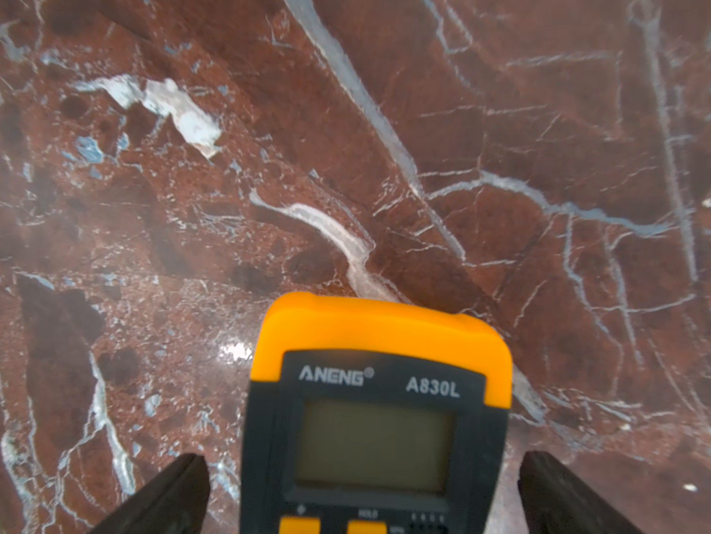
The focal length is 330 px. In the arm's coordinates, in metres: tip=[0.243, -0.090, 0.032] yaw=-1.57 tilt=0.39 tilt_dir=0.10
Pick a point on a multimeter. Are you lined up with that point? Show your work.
Multimeter: at (375, 424)
Spot straight below the gripper: (363, 469)
Gap right in the picture ≈ 0.004 m
Gap up in the picture ≈ 0.017 m
Picture right, in the arm's axes = (cos(yaw), sin(yaw)) = (cos(-1.57), sin(-1.57)) = (0.001, -1.000)
Picture up, in the arm's axes = (-sin(yaw), cos(yaw)) = (1.000, 0.001)
Move = gap right · picture right + gap up · picture up = 0.004 · (0.001, -1.000) + 0.017 · (1.000, 0.001) = (0.017, -0.004) m
New position = tip + move = (0.243, -0.090) + (0.017, -0.004) = (0.260, -0.094) m
Length of the move = √(0.017² + (-0.004)²) = 0.017 m
Lined up (within 0.02 m)? 0.017 < 0.02, so yes
